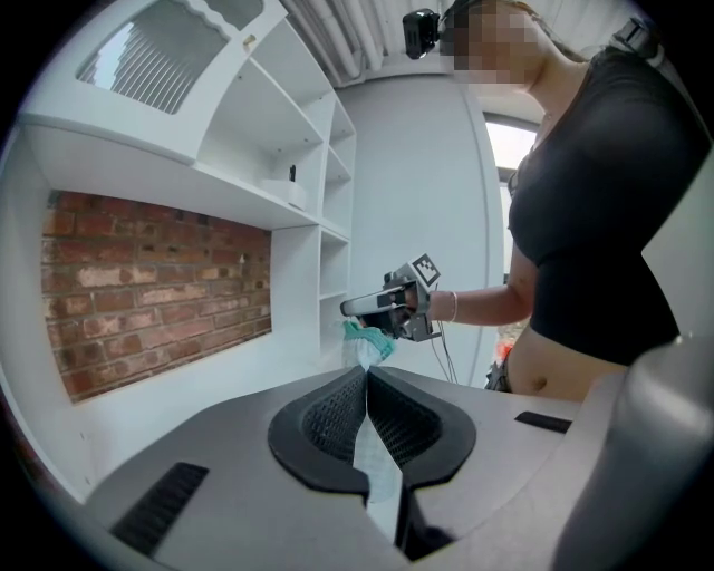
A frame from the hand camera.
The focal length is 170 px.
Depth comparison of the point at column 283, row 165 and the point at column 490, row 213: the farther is the point at column 490, row 213.
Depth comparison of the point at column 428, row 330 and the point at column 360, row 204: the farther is the point at column 360, row 204.
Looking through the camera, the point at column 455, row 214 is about 81.9 cm away.
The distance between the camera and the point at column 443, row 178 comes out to 81.8 cm.
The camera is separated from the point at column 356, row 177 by 92.2 cm.
